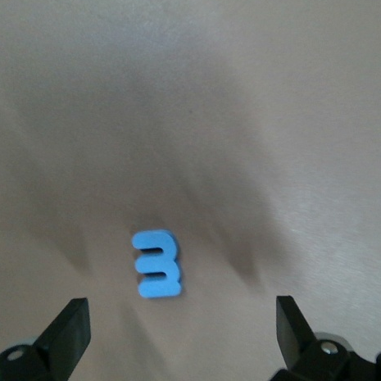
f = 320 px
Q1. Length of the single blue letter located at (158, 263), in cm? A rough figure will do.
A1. 4 centimetres

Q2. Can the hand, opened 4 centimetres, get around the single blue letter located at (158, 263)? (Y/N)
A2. Y

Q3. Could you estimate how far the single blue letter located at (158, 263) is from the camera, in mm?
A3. 175 millimetres

